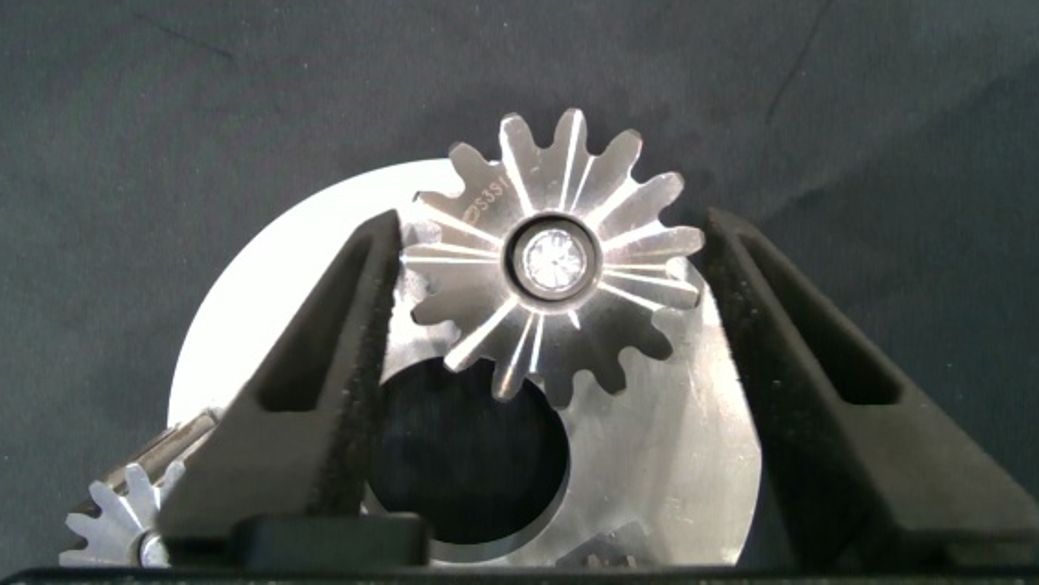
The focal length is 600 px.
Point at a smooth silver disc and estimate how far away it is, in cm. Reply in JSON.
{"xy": [269, 309], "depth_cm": 12.8}
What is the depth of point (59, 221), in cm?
14.0
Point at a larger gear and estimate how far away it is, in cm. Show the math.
Position in the image: (556, 258)
Endpoints: (403, 259), (685, 259)
Apparent span = 685 − 403 = 282 px
Real span ≈ 5.0 cm
Distance = focal length × real span / apparent span = 600 × 5.0 / 282 = 10.6 cm
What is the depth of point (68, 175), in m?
0.139
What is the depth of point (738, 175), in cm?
13.4
